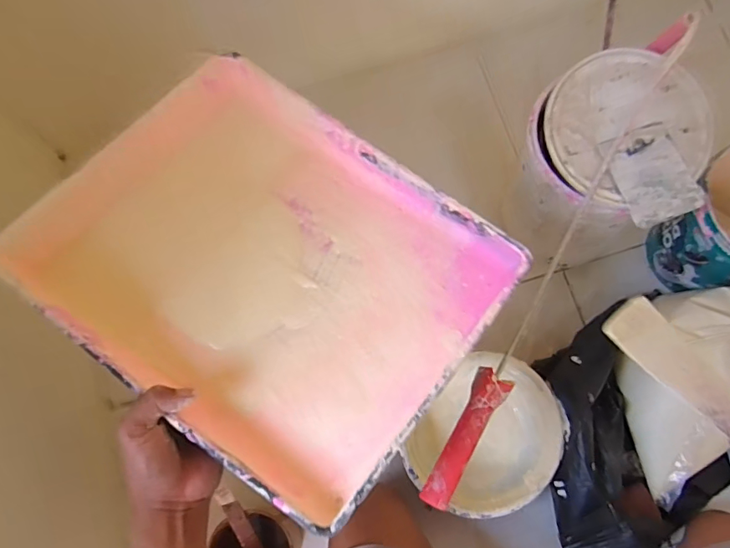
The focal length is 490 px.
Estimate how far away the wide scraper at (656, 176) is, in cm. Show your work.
Opposite edges: (629, 132), (678, 217)
True span ≈ 10.5 cm
Apparent span = √((678 − 629)² + (217 − 132)²) = 98 px
Depth = focal length × true span / apparent span = 490 × 10.5 / 98 = 52.5 cm
